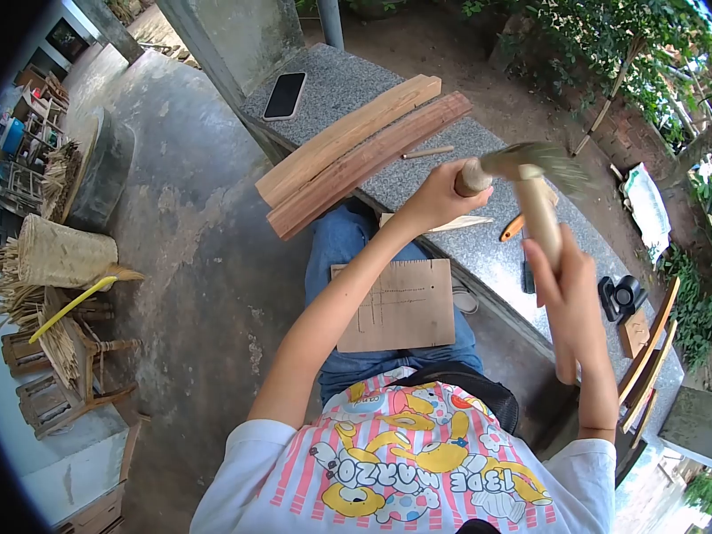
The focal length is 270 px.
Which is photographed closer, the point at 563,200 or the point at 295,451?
the point at 295,451

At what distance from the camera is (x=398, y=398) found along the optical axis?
309 mm

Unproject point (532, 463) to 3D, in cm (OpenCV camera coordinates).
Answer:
(20.5, 23.9, 21.1)

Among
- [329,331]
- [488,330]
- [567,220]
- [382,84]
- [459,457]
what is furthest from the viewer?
[488,330]

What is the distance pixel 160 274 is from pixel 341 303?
1.314 meters

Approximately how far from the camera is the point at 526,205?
7.68 inches

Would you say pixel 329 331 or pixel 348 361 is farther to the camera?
pixel 348 361

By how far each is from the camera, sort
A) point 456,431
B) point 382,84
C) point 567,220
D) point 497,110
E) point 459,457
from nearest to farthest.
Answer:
point 459,457
point 456,431
point 567,220
point 382,84
point 497,110

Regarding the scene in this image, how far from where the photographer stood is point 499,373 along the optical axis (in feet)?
3.340

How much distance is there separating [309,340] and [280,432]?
11.9cm

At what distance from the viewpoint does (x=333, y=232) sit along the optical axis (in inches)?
20.29

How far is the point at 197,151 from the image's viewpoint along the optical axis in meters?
1.235

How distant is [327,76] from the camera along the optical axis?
54.4 centimetres

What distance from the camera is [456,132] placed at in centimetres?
50.1

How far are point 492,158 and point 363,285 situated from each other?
0.202 meters

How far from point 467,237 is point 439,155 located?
17.7cm

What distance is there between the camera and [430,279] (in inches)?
18.79

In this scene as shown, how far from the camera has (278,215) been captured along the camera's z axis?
1.546 ft

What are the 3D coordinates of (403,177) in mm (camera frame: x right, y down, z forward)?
(88, -172, 498)

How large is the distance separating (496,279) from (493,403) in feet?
0.752

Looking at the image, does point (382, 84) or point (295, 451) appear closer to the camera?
point (295, 451)

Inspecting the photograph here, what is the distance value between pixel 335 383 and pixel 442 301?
26.2cm

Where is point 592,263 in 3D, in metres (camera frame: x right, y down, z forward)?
(0.215, -0.005, 0.180)
